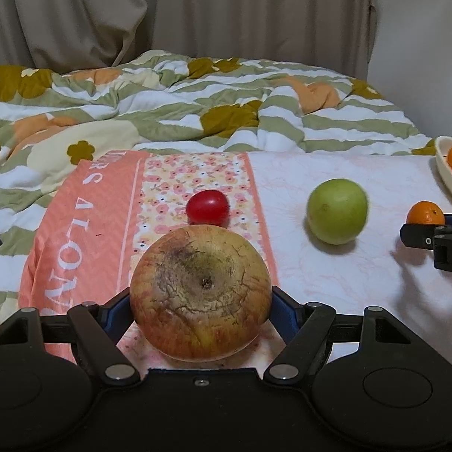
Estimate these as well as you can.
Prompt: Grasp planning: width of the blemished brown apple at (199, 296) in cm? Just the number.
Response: 6.5

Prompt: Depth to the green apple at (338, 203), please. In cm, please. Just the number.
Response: 18.6

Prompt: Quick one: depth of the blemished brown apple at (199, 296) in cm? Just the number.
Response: 11.6

